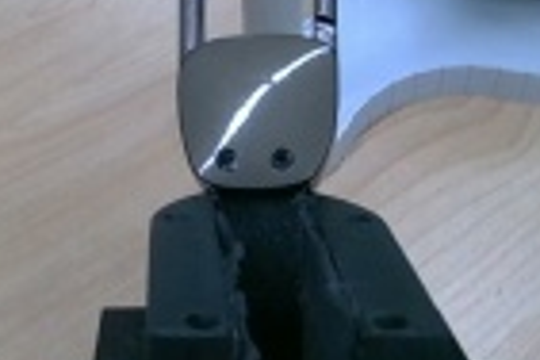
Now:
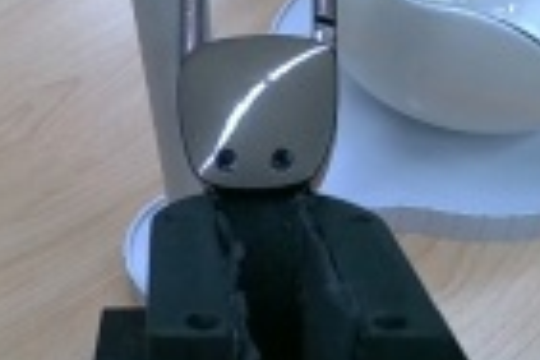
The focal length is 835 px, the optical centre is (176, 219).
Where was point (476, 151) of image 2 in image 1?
out of view
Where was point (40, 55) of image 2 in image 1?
out of view
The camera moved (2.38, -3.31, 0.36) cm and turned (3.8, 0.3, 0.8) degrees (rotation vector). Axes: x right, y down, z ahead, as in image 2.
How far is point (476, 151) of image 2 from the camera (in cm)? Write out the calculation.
Match in image 1: out of view, so can't triangulate
Depth by eye ≈ 32.2 cm
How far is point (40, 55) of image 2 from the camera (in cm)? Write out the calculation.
Match in image 1: out of view, so can't triangulate
Depth by eye ≈ 39.7 cm
